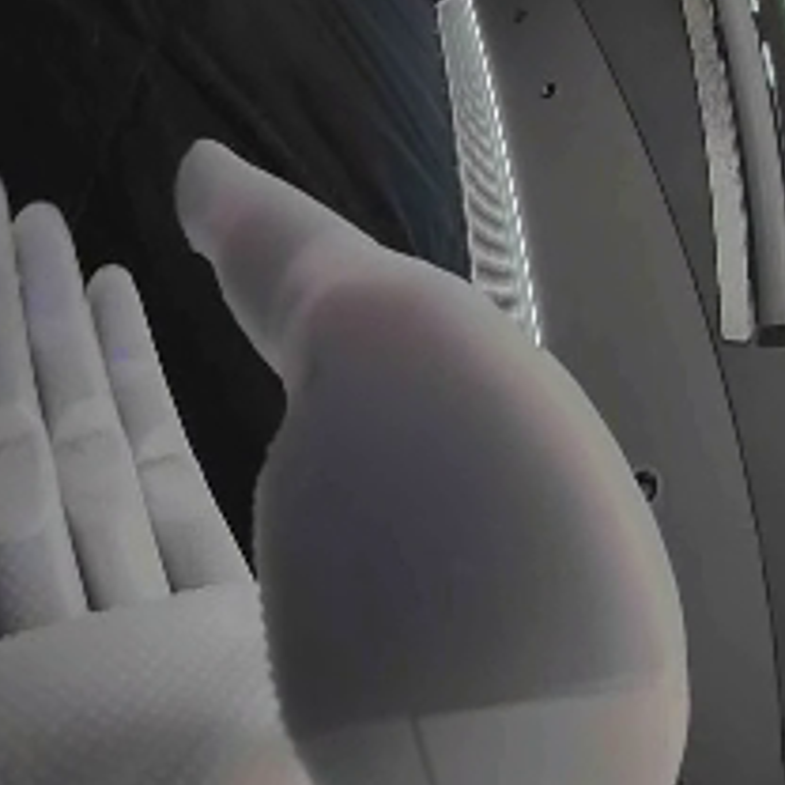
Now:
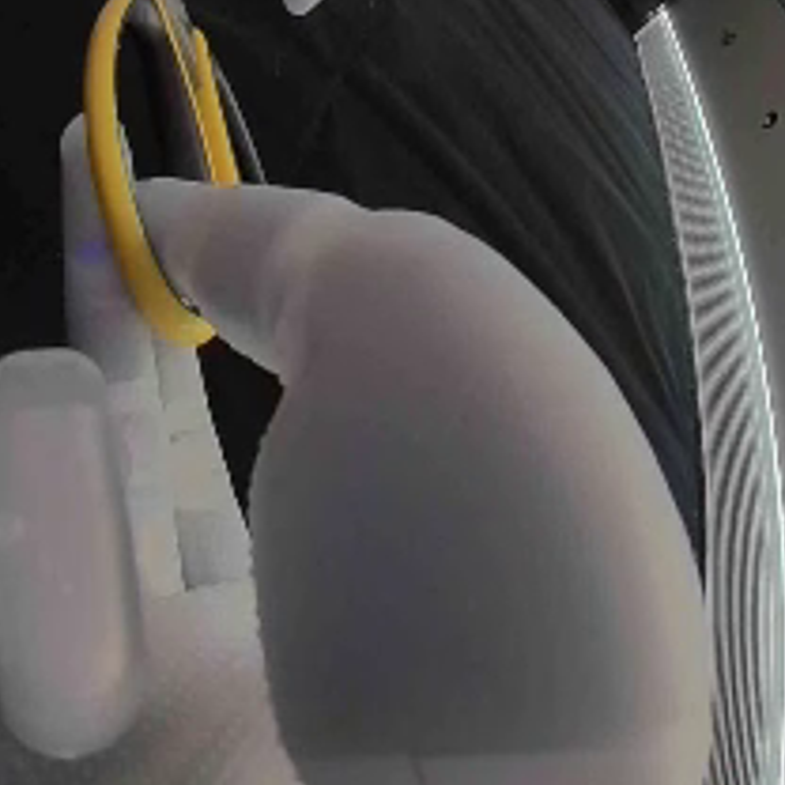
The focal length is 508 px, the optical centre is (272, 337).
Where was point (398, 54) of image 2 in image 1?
[207, 24]
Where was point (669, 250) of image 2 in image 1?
[453, 200]
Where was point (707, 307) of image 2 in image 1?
[485, 252]
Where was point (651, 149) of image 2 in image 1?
[442, 110]
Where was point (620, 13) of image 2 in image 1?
out of view
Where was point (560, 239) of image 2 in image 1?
[349, 191]
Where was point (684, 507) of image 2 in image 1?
hidden
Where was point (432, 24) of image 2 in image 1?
out of view
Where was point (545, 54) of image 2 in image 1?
[346, 23]
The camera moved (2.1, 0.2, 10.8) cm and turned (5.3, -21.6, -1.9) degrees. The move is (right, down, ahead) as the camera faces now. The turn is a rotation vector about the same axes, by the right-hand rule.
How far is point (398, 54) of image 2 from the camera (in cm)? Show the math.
Same point in image 1: (207, 24)
Lens distortion: too large to triangulate
Depth ≈ 92.4 cm
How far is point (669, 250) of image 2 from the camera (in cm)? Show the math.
Same point in image 1: (453, 200)
Lens distortion: too large to triangulate
Depth ≈ 138.9 cm
